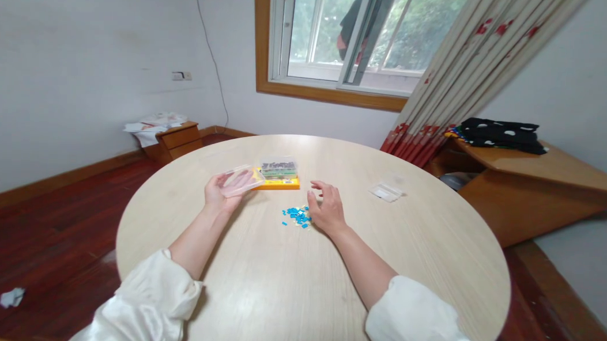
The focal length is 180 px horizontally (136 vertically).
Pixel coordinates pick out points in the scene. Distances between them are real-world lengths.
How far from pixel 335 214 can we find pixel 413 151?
1704mm

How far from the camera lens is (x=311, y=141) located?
81.2 cm

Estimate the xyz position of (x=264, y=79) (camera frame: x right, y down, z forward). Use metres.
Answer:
(-0.389, -1.164, 1.788)

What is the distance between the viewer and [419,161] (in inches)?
71.55

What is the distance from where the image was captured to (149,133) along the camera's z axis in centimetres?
133.3

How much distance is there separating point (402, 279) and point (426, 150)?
1801mm

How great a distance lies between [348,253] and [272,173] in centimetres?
28.2

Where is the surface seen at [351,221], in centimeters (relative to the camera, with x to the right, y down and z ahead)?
(10.2, 15.0, 41.2)

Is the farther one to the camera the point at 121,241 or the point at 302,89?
the point at 302,89

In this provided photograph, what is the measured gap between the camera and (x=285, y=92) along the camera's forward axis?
1909mm

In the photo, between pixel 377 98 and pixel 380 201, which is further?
pixel 377 98

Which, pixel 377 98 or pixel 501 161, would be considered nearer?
pixel 501 161

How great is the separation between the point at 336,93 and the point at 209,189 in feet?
5.766

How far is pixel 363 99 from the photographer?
69.23 inches

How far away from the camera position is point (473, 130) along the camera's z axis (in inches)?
49.80

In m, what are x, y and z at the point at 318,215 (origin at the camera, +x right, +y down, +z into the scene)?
(0.027, 0.112, 0.344)

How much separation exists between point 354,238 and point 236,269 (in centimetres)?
21.0

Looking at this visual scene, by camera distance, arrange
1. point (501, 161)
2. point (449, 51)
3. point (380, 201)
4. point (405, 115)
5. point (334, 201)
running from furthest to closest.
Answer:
point (405, 115), point (449, 51), point (501, 161), point (380, 201), point (334, 201)

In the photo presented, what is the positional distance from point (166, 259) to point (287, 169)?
34.1 cm

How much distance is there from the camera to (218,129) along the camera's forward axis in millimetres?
2406

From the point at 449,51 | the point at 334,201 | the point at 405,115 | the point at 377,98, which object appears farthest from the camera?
the point at 377,98

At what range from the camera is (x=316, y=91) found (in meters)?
1.741

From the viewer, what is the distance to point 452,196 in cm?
55.4
